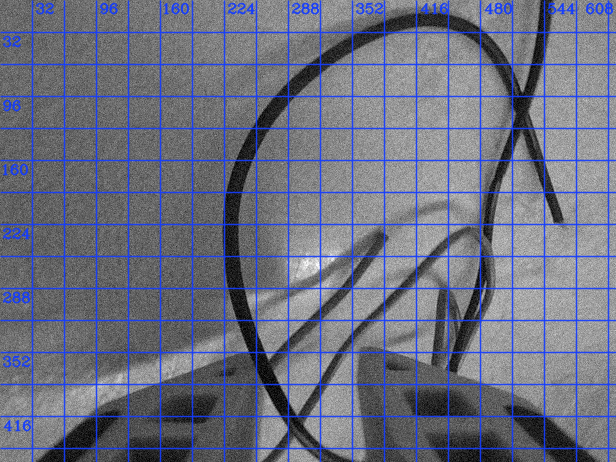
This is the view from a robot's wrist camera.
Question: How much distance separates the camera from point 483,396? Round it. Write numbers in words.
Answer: seven centimetres

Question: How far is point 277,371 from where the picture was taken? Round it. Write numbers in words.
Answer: twelve centimetres

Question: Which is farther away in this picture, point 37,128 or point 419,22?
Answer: point 419,22

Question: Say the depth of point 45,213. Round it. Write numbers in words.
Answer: eight centimetres

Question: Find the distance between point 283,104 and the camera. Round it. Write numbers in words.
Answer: nine centimetres

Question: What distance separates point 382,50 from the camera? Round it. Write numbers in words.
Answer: nine centimetres

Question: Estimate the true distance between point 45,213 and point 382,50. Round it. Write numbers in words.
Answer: eight centimetres

